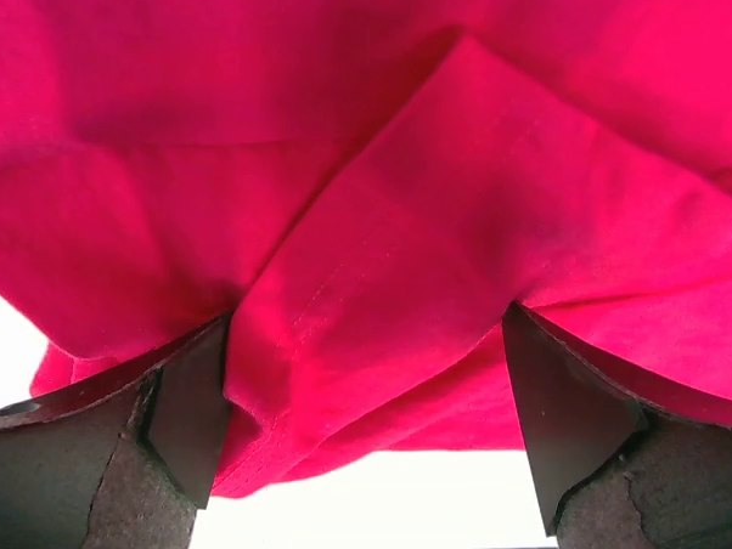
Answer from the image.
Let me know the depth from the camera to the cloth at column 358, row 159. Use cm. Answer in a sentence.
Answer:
Relative to the camera, the cloth at column 358, row 159 sits at a depth of 11.8 centimetres.
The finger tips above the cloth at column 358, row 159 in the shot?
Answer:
No.
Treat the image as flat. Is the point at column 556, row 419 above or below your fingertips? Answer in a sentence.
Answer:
In the image, the point at column 556, row 419 is below the fingertips.
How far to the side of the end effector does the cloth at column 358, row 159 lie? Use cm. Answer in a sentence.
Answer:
The left/right displacement of the cloth at column 358, row 159 relative to the tool tip is 0.3 centimetres to the left.
